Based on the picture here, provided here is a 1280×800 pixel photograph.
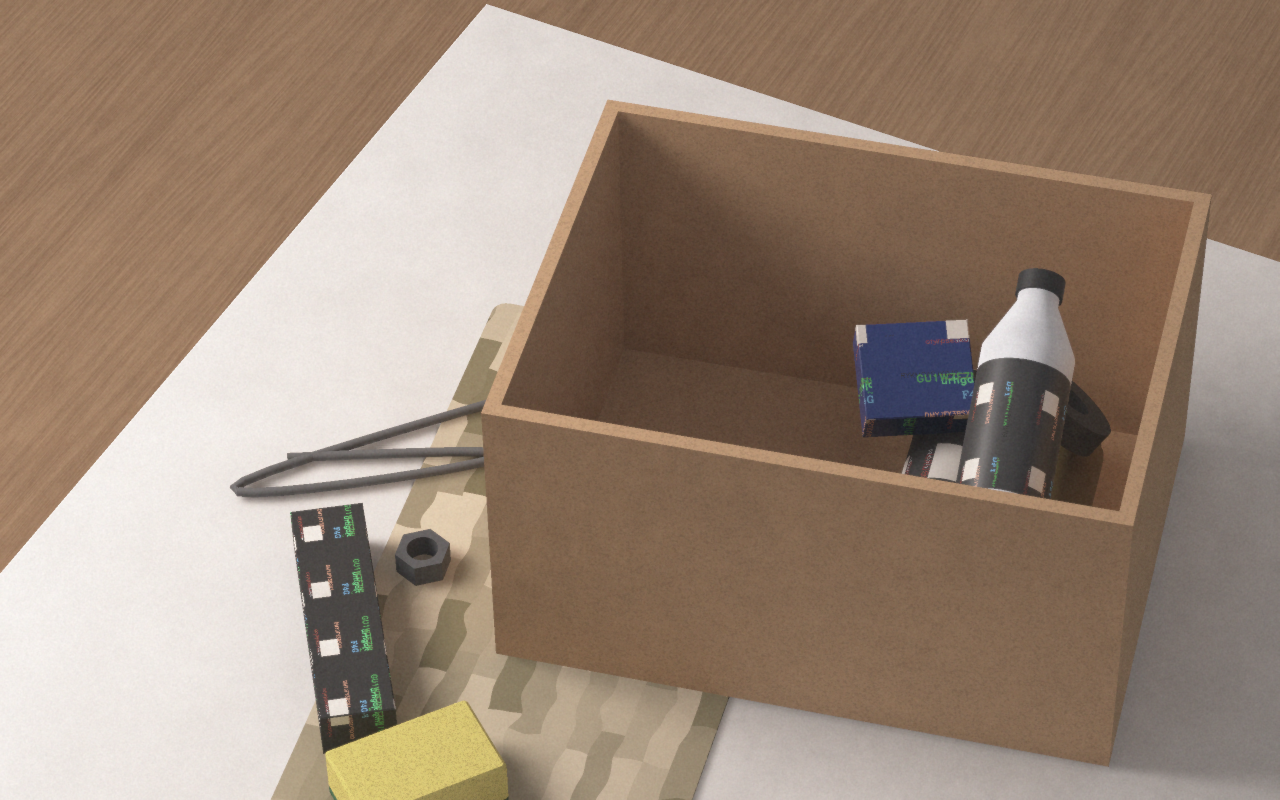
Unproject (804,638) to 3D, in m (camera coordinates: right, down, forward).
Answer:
(0.103, 0.149, 2.544)

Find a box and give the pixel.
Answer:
(342, 624)

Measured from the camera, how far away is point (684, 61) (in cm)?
426.7

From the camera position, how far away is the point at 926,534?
2450 millimetres

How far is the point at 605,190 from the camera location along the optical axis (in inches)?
105.30

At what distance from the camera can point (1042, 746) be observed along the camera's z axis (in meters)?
2.558

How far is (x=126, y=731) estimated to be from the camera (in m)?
2.592

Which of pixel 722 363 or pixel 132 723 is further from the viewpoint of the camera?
pixel 722 363

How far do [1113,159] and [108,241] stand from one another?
102.1cm

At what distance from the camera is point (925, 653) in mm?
2525

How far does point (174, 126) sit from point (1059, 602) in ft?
6.350

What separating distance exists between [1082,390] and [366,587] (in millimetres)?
478

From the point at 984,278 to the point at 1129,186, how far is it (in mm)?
131

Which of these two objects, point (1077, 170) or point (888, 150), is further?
point (1077, 170)

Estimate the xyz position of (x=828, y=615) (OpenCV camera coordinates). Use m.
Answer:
(0.117, 0.134, 2.523)

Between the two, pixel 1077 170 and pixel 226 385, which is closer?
pixel 226 385

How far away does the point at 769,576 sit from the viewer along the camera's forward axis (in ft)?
8.241

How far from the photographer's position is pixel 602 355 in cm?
275.5
